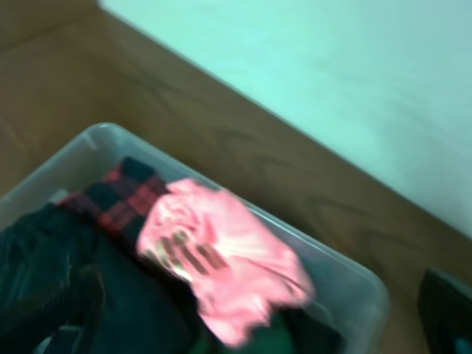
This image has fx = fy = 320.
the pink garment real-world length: 16.8 cm
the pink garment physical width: 9.6 cm
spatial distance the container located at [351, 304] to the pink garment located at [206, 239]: 16.8 cm
